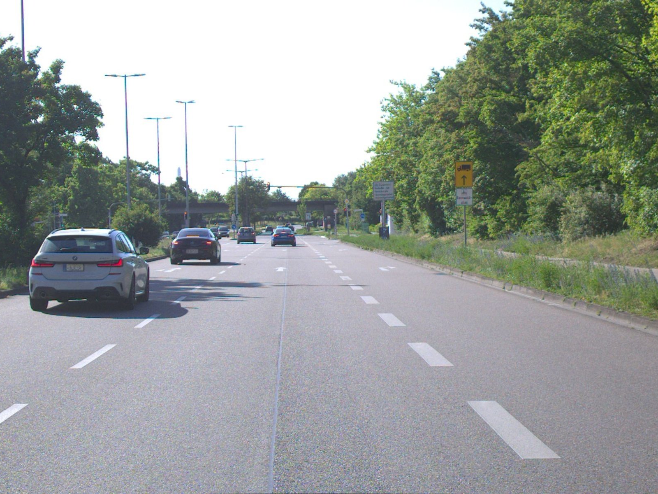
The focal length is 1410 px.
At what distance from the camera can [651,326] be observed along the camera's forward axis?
20.1m

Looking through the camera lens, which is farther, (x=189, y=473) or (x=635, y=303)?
(x=635, y=303)

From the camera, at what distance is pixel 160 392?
42.8 ft

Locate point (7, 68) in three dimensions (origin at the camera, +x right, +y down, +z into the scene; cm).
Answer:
(-859, -474, 3758)

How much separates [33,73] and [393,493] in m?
31.2

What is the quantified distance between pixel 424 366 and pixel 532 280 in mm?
16609

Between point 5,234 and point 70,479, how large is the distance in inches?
1155

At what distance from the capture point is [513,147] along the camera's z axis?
65.4 metres

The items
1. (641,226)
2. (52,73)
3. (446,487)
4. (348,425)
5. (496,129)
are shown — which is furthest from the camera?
(496,129)

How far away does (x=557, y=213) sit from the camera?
54570mm

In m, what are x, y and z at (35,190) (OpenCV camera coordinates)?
(-8.81, -1.68, 42.13)

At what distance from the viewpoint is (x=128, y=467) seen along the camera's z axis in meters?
8.91

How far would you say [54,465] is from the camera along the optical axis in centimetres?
900

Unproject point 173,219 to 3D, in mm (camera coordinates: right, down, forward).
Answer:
(-8269, -1437, 74748)

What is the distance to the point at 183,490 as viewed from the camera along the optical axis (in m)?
8.13

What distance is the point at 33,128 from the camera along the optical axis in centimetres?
3705

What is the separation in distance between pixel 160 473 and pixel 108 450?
116 centimetres

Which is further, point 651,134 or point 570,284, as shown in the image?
point 651,134

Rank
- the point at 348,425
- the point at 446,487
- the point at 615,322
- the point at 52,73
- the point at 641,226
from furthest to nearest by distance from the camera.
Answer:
the point at 641,226
the point at 52,73
the point at 615,322
the point at 348,425
the point at 446,487

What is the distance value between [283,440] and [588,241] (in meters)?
41.2

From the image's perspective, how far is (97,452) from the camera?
31.3 ft

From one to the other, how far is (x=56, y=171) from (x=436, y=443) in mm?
35122

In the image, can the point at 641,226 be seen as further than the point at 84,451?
Yes
